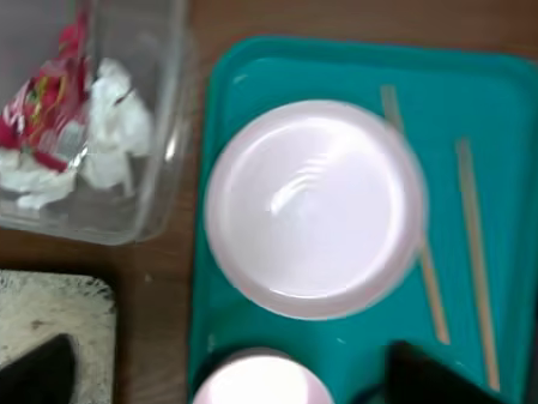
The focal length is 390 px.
### left or right for the bowl at pixel (318, 199)
right

### How much farther forward along the tool axis is the bowl at pixel (318, 199) than the fingertips, in centimetres? Roughly is fine.
25 cm

